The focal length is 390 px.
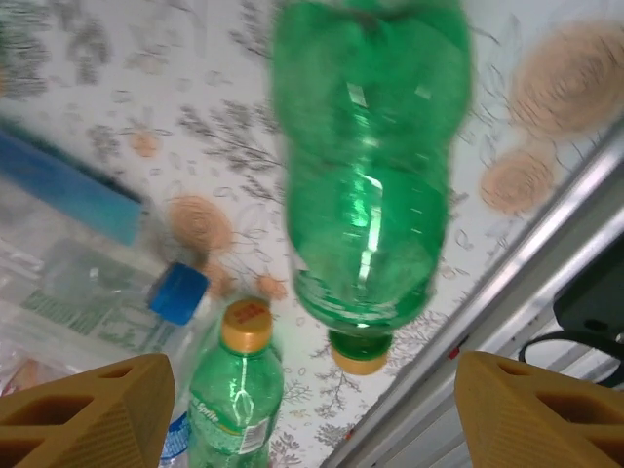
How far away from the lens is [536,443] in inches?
2.48

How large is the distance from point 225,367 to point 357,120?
0.176 meters

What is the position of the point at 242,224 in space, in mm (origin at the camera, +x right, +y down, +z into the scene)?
(-38, -5, 208)

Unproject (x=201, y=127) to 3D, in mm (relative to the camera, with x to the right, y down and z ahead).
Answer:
(-52, -49, 178)

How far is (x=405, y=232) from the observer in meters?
0.120

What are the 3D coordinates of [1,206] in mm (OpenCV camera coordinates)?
(-199, -17, 243)

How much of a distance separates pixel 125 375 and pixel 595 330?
0.210 metres

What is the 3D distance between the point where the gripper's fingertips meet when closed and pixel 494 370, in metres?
0.040

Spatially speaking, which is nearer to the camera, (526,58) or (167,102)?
(526,58)

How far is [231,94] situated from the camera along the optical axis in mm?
165

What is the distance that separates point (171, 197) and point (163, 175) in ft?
0.043

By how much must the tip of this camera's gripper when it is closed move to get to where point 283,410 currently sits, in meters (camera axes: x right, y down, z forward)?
(-0.026, 0.115, 0.228)

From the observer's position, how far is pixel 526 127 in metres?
0.146

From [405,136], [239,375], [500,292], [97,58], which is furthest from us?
[239,375]

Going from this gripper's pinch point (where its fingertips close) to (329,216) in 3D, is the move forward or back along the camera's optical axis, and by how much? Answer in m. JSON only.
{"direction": "forward", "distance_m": 0.030}

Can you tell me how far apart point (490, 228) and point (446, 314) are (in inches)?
2.41

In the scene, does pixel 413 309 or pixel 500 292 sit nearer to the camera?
pixel 413 309

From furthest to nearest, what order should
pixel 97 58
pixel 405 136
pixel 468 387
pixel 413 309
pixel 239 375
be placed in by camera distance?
1. pixel 239 375
2. pixel 97 58
3. pixel 413 309
4. pixel 405 136
5. pixel 468 387

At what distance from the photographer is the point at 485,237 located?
179mm

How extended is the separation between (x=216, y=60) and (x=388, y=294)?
116 mm

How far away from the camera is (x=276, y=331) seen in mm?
258

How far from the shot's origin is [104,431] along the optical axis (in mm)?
65

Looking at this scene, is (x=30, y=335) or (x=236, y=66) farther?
(x=30, y=335)

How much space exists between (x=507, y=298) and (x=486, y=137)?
90 mm

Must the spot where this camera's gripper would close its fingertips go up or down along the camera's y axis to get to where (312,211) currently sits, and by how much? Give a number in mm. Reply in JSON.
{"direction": "up", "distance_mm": 41}

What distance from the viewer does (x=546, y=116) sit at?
14.2 centimetres

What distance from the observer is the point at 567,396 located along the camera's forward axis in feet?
0.232
